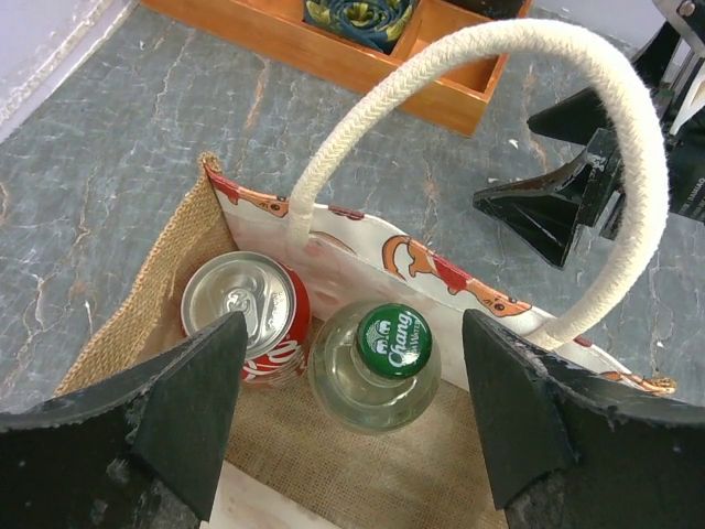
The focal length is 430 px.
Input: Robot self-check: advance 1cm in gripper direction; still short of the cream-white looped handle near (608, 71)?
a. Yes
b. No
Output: a
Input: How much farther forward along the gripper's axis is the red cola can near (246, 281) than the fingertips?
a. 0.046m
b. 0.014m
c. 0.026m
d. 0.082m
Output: a
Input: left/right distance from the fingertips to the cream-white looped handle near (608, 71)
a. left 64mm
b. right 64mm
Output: b
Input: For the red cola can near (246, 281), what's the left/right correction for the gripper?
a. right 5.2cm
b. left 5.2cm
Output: b
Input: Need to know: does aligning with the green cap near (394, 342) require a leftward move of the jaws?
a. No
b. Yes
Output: a
